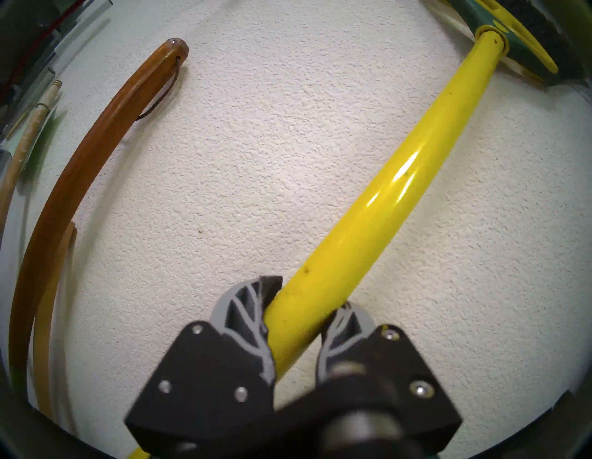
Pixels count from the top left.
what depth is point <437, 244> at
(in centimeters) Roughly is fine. I'd estimate 15 centimeters.
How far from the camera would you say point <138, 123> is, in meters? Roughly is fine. Roughly 0.22 meters.
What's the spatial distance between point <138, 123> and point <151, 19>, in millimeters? About 224 millimeters.
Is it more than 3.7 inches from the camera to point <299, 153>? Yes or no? Yes.
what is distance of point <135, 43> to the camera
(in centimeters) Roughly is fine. 26 centimeters, roughly.
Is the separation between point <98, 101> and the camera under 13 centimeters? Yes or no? No.
